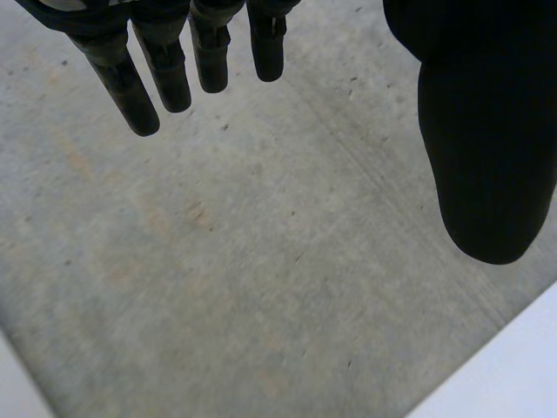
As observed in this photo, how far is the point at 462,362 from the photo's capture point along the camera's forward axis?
17.89 inches

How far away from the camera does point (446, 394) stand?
1.457ft

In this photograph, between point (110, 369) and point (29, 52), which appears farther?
point (29, 52)

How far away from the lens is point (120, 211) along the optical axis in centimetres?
49.3

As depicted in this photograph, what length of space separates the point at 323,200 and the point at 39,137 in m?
0.439

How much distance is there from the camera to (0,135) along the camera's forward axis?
0.513m

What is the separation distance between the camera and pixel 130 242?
48.4 cm

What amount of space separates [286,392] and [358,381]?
0.312 ft

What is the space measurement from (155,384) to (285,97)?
44.8cm

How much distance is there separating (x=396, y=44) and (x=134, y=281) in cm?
54.2

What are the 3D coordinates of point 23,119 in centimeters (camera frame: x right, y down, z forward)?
(-39.1, -14.1, 51.8)

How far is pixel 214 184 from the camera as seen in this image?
502 mm

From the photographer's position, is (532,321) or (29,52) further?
(29,52)

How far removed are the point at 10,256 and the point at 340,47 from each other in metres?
0.585

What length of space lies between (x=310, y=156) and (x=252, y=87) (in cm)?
14.3

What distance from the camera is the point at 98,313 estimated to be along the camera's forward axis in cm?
46.5

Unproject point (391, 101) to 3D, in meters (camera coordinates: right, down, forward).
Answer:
(0.174, -0.172, 0.529)

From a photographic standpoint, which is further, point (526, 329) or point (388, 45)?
point (388, 45)

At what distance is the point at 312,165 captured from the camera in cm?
50.8

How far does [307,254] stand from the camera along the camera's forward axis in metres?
0.482

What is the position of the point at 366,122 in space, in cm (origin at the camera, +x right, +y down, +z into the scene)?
(13.4, -13.7, 52.2)
